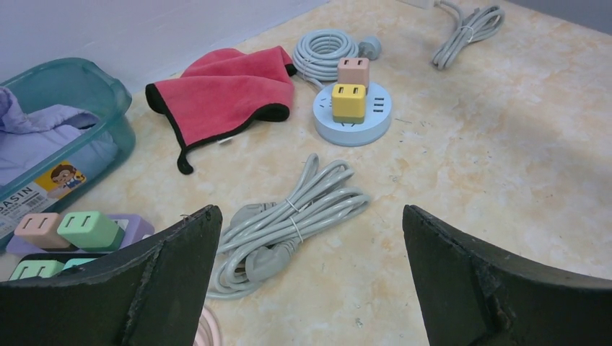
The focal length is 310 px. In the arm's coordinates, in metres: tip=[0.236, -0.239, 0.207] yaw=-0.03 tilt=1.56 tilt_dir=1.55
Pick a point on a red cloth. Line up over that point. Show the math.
Red cloth: at (232, 90)
Where the gripper would land: (340, 319)
Offset right in the picture ≈ -0.146 m
Offset up in the picture ≈ 0.326 m
Picture right, in the arm's axes = (cos(yaw), sin(yaw)) = (cos(-0.03), sin(-0.03)) = (1.000, -0.030)
Picture up, in the arm's axes = (-sin(yaw), cos(yaw)) = (0.030, 1.000)
Move = offset right · picture right + offset up · picture up = -0.146 · (1.000, -0.030) + 0.326 · (0.030, 1.000) = (-0.136, 0.330) m
New position = tip + move = (0.236, -0.239) + (-0.136, 0.330) = (0.100, 0.091) m
Length of the move = √((-0.136)² + 0.330²) = 0.357 m
Lined up before the move (within 0.02 m)? 0.357 ≥ 0.02, so no
